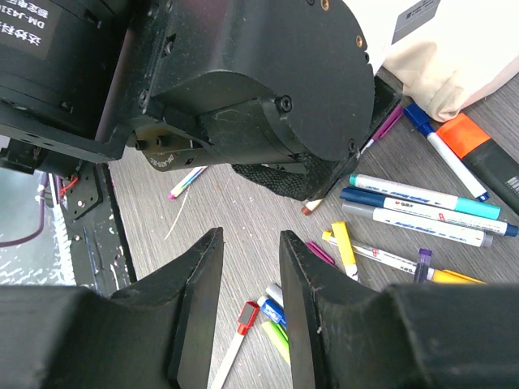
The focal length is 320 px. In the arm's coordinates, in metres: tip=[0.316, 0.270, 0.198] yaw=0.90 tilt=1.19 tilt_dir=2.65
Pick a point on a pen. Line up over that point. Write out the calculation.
Pen: at (418, 117)
Where the gripper would land: (332, 263)
Error right in the image: about 0.091 m
Error up in the image: about 0.126 m
Image right, in the arm's axes = (cos(yaw), sin(yaw)) = (cos(0.90), sin(0.90)) = (0.622, 0.783)
Image up, in the arm's axes = (-sin(yaw), cos(yaw)) = (-0.783, 0.622)
Move = error right * image right + error up * image up = 0.091 * (0.622, 0.783) + 0.126 * (-0.783, 0.622) = (-0.042, 0.150) m
Goal = tip + move = (0.316, 0.270) + (-0.042, 0.150) = (0.274, 0.420) m
Distance to move = sqrt((-0.042)^2 + 0.150^2) = 0.156 m
Lined up before the move (within 0.02 m)? 0.156 >= 0.02, so no
